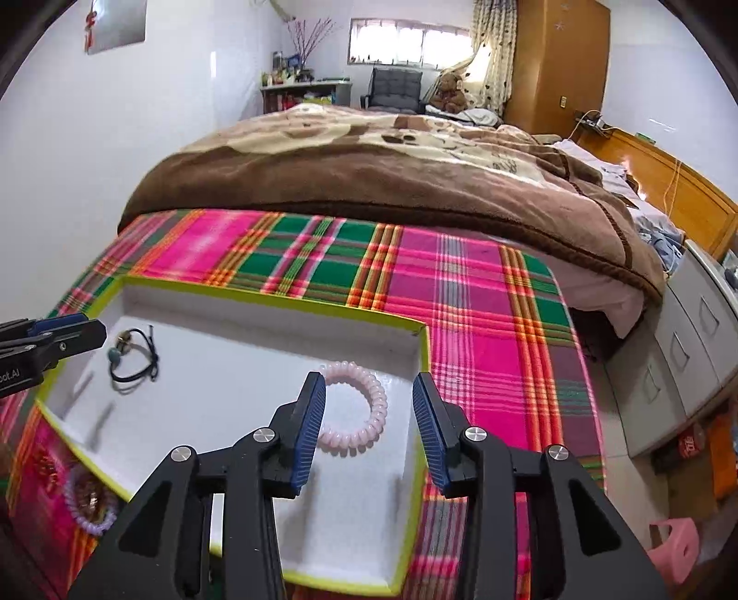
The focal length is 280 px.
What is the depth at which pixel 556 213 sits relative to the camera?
1.812ft

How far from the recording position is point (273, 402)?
0.532 ft

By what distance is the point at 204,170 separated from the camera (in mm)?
605

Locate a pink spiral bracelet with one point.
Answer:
(358, 406)

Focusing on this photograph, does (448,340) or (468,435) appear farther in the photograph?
(448,340)

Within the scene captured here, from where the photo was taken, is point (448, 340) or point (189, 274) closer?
point (448, 340)

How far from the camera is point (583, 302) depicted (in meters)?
0.582

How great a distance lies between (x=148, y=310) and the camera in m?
0.206

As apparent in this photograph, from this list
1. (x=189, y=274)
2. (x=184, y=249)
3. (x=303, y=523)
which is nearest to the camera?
(x=303, y=523)

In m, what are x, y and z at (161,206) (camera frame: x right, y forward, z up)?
(-0.574, 0.602, 0.290)

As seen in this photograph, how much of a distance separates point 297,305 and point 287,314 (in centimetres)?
1.1

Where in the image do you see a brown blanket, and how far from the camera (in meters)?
[369,176], 0.596 meters

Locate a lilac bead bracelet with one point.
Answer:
[88, 508]

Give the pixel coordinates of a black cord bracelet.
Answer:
(134, 358)

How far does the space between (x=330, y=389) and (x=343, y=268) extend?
0.123 m

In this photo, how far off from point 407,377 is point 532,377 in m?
0.098

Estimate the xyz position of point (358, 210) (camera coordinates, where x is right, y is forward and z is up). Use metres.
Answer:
(-0.017, 0.575, 0.209)

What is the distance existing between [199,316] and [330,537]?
18.5 centimetres

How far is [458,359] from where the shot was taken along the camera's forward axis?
194mm

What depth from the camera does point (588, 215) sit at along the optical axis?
564mm

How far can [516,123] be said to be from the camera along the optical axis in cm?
170.2
